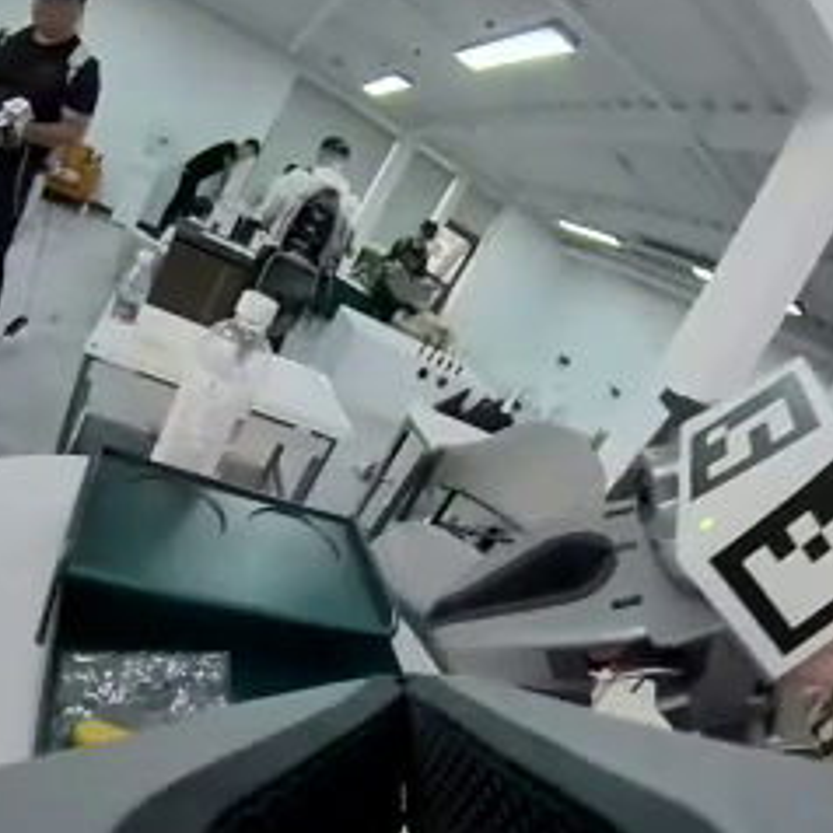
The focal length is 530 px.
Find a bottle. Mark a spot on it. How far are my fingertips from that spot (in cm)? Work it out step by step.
Where the fingertips would meet: pixel (445, 660), depth ≈ 11.0 cm
Bottle: pixel (215, 400), depth ≈ 41.6 cm
Forward = object depth − fingertip depth = 41.6 − 11.0 = 30.6 cm
Right of the fingertips ≈ -16.7 cm
Down from the fingertips ≈ -6.8 cm
Distance = √(forward² + right² + down²) = √(30.6² + (-16.7)² + (-6.8)²) = 35.5 cm
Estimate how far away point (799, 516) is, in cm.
13.5
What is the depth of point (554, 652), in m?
0.190
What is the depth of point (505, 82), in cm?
382.7
